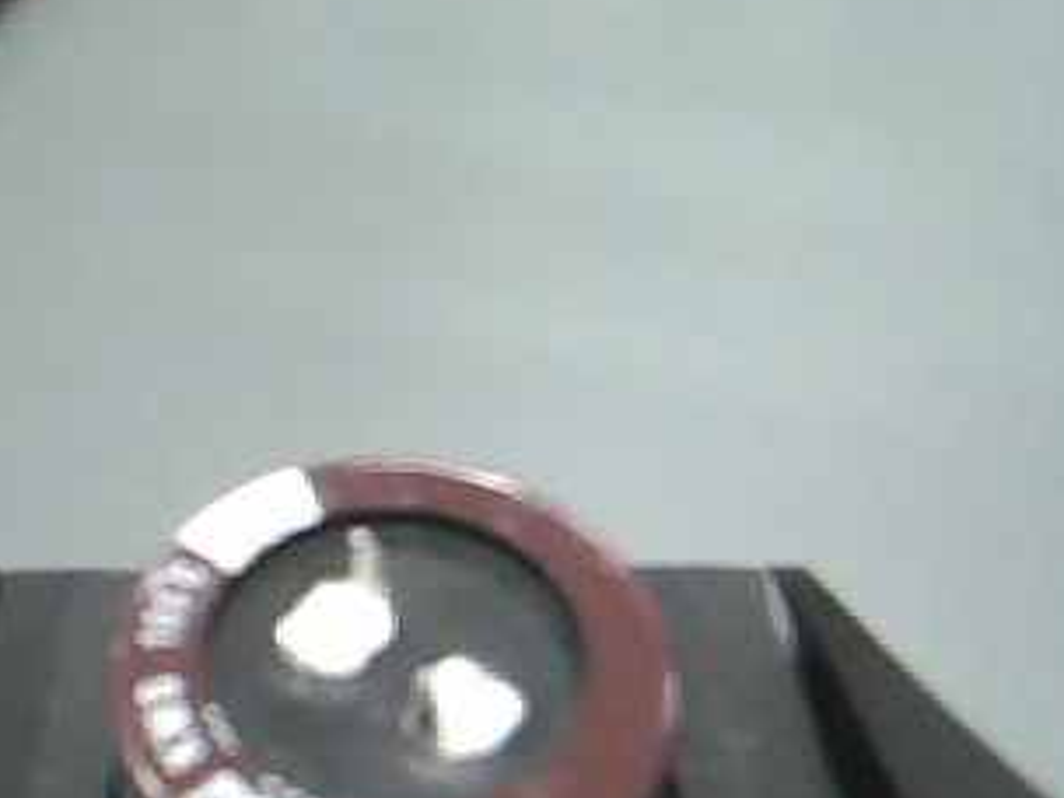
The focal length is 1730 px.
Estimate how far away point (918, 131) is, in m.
2.112
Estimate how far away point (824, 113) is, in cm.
214.0
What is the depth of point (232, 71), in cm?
216.8
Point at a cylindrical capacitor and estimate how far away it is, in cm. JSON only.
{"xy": [400, 691], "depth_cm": 10.2}
